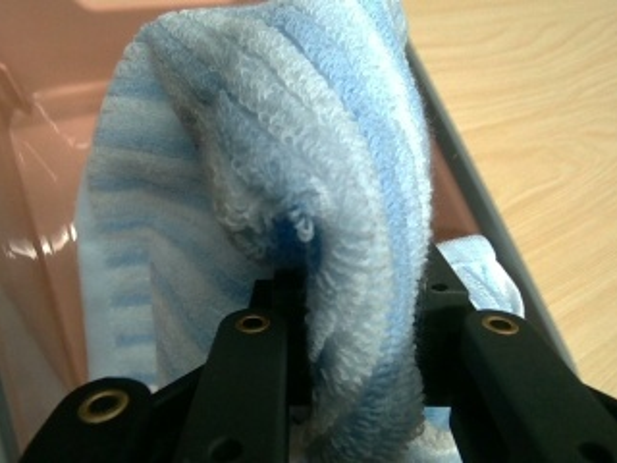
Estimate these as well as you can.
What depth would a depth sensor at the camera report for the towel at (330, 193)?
73 mm.

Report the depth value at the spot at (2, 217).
180 mm.

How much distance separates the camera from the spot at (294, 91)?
75 mm.

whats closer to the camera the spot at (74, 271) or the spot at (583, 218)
The spot at (74, 271).

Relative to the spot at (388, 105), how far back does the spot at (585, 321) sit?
220 mm.

